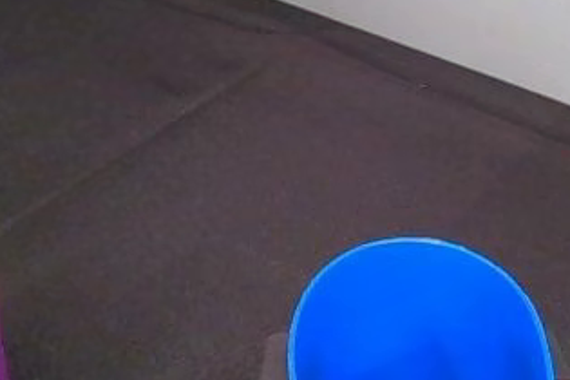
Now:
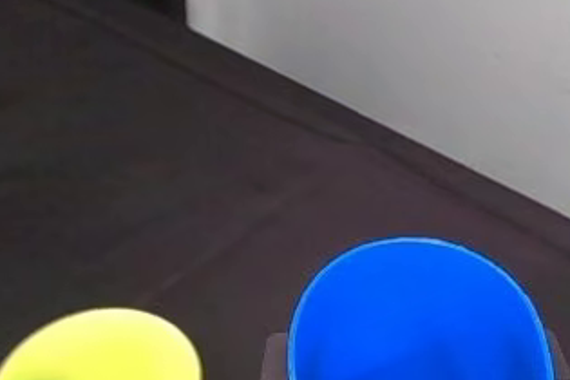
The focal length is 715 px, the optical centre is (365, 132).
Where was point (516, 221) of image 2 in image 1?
[482, 103]
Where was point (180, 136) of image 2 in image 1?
[71, 41]
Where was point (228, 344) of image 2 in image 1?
[116, 267]
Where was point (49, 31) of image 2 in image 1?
out of view
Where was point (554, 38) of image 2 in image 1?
out of view
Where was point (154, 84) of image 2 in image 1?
out of view
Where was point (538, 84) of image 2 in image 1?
out of view
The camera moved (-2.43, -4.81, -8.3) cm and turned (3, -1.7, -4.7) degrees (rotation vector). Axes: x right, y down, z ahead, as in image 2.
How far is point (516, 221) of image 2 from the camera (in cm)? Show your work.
In image 1: (482, 103)
Lens distortion: small
Without the rotation = (482, 103) rotated by (-3, 1.7, 4.7) degrees = (504, 151)
Parallax in y = 151 − 221 = -70 px
Pixels from centre = 151 − 132 = 19 px
Depth = (focal length × move down − pixels from centre × move ahead) / parallax = (715 × (-4.81) − 19 × (-8.3)) / (-70) = (-3439.15 − (-157.7)) / (-70) = -3281.45 / (-70) = 46.9 cm
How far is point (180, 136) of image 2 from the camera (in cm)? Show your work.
In image 1: (71, 41)
Lens distortion: small
Without the rotation = (71, 41) rotated by (-3, 1.7, 4.7) degrees = (104, 57)
Parallax in y = 57 − 136 = -79 px
Pixels from centre = 57 − 132 = -75 px
Depth = (focal length × move down − pixels from centre × move ahead) / parallax = (715 × (-4.81) − (-75) × (-8.3)) / (-79) = (-3439.15 − 622.5) / (-79) = -4061.65 / (-79) = 51.4 cm
